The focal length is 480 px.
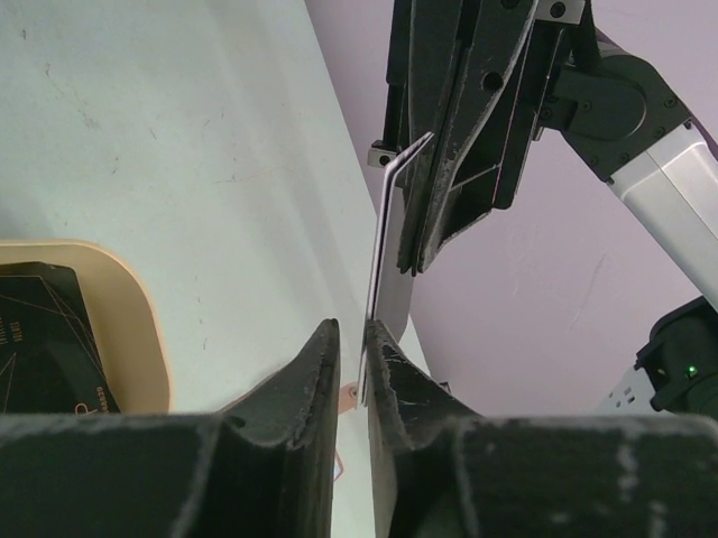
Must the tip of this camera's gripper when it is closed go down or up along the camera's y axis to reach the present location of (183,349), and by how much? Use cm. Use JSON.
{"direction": "down", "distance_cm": 3.2}

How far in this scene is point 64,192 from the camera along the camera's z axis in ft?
0.831

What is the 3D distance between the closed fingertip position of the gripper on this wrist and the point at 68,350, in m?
0.138

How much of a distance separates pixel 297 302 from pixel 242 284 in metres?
0.083

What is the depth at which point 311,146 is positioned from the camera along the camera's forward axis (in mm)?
589

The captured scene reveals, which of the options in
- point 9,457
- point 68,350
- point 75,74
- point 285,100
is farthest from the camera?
point 285,100

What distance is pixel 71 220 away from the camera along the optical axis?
0.829 feet

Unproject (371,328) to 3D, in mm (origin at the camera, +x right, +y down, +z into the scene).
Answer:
(4, 17, 133)

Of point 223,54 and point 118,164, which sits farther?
point 223,54

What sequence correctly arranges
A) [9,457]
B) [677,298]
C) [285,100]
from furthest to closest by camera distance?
[677,298] → [285,100] → [9,457]

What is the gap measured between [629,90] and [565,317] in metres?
0.578

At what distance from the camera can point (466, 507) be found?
0.034 m

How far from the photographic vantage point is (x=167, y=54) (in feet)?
1.217

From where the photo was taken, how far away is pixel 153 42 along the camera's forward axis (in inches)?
14.07

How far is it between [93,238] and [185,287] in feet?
0.233

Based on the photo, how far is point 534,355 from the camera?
0.810 meters

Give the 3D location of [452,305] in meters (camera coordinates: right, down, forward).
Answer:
(0.161, 0.063, 0.831)

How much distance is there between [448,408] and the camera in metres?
0.079

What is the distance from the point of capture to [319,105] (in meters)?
0.651

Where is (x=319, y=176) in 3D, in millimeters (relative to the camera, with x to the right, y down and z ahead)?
(-48, -112, 583)

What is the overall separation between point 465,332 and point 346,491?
1.487 feet

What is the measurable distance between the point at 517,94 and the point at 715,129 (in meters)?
0.618

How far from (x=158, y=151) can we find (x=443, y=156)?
0.227 m

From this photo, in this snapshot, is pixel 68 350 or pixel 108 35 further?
pixel 108 35

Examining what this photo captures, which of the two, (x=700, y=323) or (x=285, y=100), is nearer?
(x=700, y=323)

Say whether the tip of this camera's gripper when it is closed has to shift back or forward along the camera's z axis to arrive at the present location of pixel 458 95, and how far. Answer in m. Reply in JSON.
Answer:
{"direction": "forward", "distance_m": 0.045}

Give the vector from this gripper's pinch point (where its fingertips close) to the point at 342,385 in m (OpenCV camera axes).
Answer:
(-0.014, 0.100, 0.341)
